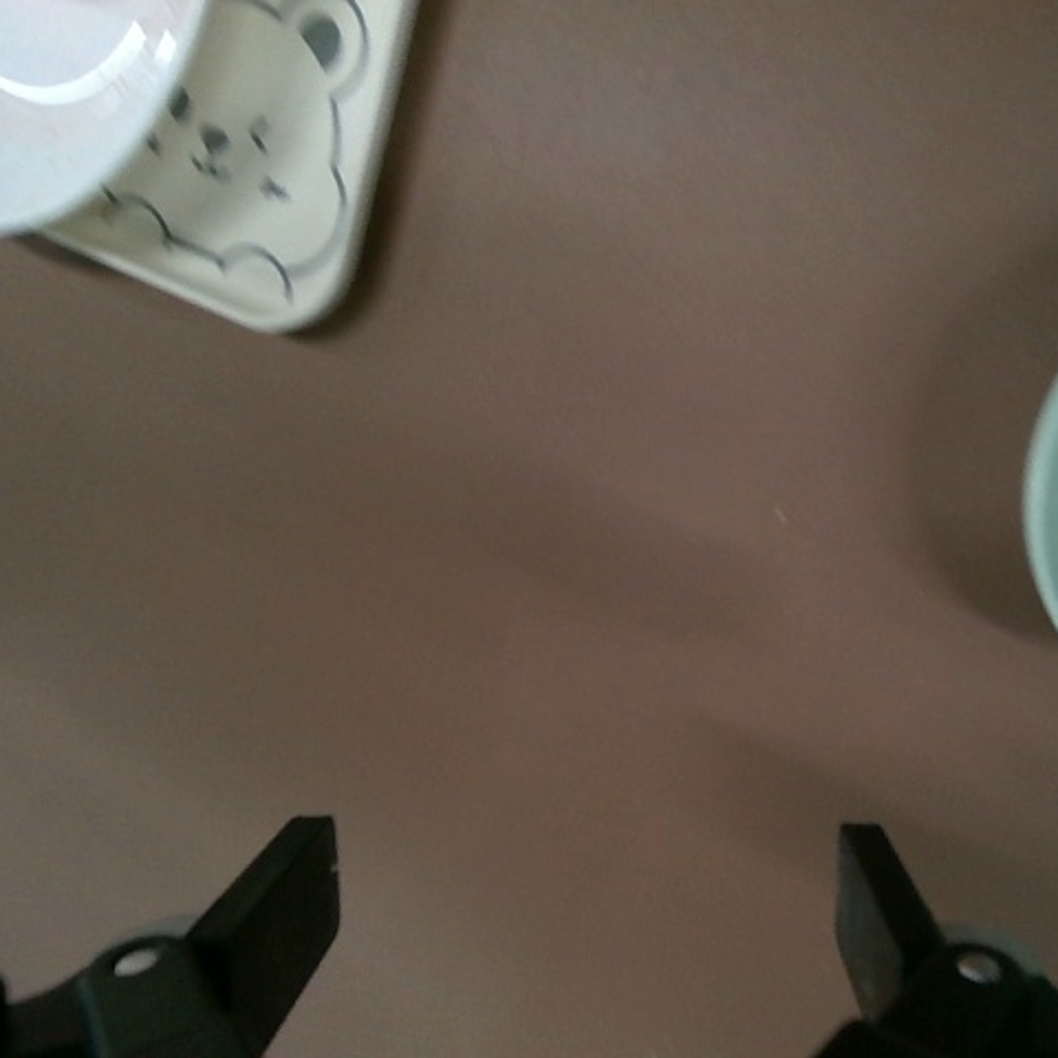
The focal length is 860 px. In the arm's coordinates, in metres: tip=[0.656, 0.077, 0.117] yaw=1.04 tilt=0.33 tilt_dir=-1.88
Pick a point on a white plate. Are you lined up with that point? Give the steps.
White plate: at (56, 87)
Going straight down, the gripper lands at: (731, 650)
Offset right in the image ~ -0.252 m
Offset up in the image ~ 0.195 m
Image right, in the arm's axes = (cos(yaw), sin(yaw)) = (cos(1.04), sin(1.04)) = (0.506, 0.862)
Image up, in the arm's axes = (-sin(yaw), cos(yaw)) = (-0.862, 0.506)
Move = offset right * image right + offset up * image up = -0.252 * (0.506, 0.862) + 0.195 * (-0.862, 0.506) = (-0.296, -0.119) m
Goal = tip + move = (0.656, 0.077) + (-0.296, -0.119) = (0.360, -0.042) m
Distance to move = sqrt((-0.296)**2 + (-0.119)**2) = 0.319 m
Lined up (within 0.02 m)? 0.319 >= 0.02, so no
